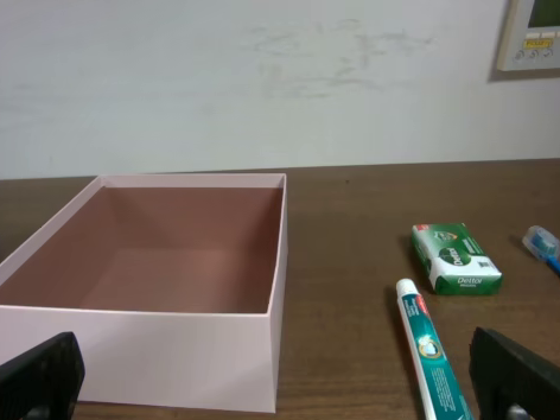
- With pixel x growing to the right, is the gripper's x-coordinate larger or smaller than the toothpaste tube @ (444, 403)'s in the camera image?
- Smaller.
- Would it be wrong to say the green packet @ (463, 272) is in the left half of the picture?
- Yes.
